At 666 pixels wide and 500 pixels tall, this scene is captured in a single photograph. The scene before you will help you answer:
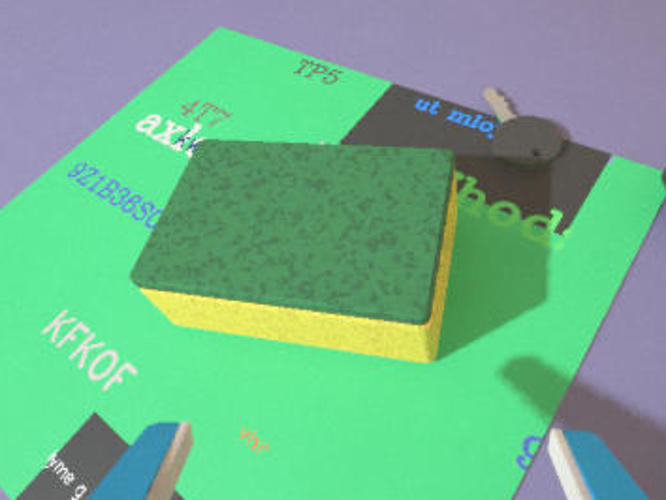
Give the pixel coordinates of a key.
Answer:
[522, 136]

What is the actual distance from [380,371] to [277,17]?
224 millimetres

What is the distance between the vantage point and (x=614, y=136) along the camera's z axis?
21.1cm

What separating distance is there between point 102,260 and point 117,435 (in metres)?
0.077

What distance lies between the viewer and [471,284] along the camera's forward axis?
0.617 feet

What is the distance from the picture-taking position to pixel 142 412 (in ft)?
0.619

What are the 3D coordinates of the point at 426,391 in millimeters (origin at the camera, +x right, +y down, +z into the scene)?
(30, 45, 171)

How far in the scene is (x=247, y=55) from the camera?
29.2cm

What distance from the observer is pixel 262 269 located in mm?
167

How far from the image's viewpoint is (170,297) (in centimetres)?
18.0

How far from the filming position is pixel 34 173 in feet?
0.899

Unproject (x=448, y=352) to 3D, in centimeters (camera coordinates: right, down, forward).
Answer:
(3.8, 3.3, 17.7)

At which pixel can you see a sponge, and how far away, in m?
[307, 245], 0.169 m

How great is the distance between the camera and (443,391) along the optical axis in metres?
0.170
